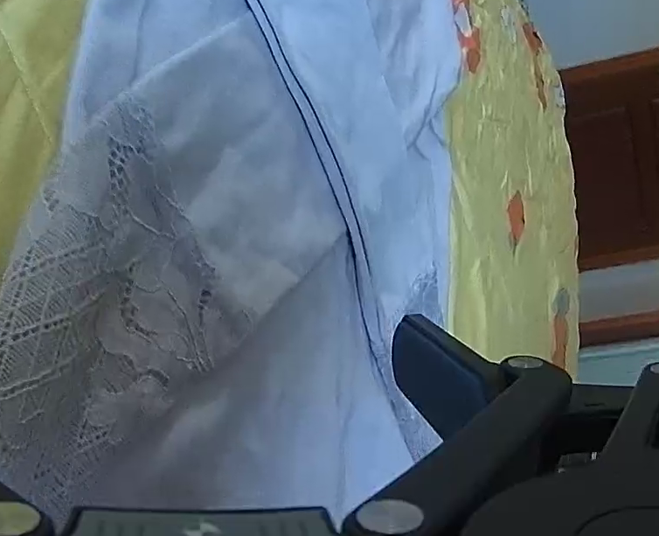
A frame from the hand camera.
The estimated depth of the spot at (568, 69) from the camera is 230.8 centimeters.
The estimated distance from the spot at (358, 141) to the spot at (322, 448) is 14.3 centimeters.
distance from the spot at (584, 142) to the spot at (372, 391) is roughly 241.0 centimeters
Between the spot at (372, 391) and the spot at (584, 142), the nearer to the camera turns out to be the spot at (372, 391).
